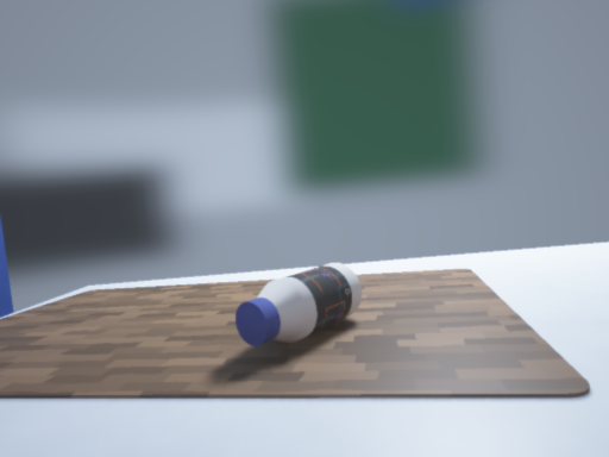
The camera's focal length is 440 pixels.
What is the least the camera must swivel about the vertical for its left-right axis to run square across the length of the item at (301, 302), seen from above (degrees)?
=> ~39 degrees
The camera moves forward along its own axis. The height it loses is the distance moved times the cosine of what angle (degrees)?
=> ~86 degrees
